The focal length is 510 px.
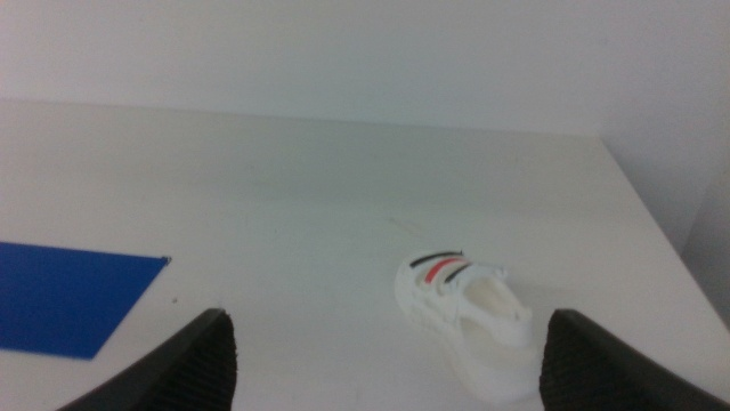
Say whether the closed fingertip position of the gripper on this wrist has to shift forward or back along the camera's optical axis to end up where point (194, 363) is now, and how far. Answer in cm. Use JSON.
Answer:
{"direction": "back", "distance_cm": 2.8}

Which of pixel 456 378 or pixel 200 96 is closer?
pixel 456 378

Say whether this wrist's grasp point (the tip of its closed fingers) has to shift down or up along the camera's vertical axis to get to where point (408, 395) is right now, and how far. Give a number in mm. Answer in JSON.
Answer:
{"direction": "down", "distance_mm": 72}

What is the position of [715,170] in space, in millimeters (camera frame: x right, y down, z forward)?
(440, -46, 634)

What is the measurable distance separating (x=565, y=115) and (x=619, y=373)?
0.584 meters

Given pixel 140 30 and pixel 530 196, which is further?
pixel 140 30

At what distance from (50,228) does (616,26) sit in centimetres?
59.8

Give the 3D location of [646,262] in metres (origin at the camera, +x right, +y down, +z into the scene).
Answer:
(0.225, 0.042, 0.403)

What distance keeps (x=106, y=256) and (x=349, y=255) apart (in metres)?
0.188

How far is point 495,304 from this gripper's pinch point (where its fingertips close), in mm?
189

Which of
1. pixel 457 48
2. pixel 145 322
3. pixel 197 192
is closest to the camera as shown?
pixel 145 322

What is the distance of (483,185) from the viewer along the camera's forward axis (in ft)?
1.682

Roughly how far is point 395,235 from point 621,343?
1.089ft

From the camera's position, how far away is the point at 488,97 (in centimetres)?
61.6

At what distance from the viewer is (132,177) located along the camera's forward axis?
51.9 cm

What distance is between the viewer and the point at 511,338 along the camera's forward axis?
10.64 inches

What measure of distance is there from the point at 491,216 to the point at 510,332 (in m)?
0.201

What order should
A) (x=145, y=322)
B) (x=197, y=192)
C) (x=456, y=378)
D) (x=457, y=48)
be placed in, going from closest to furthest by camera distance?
1. (x=456, y=378)
2. (x=145, y=322)
3. (x=197, y=192)
4. (x=457, y=48)

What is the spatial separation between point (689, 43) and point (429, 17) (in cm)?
28.6

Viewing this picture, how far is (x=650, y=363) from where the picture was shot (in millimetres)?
92

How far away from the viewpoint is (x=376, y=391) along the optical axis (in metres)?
0.290

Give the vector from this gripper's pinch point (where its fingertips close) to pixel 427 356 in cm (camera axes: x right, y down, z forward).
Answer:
(3.5, 5.8, 19.4)

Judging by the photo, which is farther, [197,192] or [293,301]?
[197,192]

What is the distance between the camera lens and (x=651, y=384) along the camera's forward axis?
8.4 centimetres

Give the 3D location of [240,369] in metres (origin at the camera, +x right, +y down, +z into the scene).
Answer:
(-0.069, 0.094, 0.303)

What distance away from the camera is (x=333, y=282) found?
0.374 meters

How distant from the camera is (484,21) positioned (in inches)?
22.65
